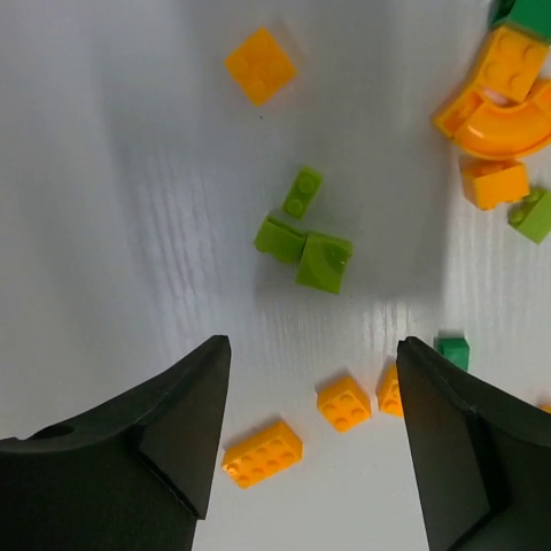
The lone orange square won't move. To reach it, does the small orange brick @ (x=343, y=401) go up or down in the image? Up.
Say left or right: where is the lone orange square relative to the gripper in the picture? Left.
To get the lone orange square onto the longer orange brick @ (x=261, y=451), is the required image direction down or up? Down.
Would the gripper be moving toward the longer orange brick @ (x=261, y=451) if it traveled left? Yes.
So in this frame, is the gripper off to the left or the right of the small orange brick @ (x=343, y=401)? Left.
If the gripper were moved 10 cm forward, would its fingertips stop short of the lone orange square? No.
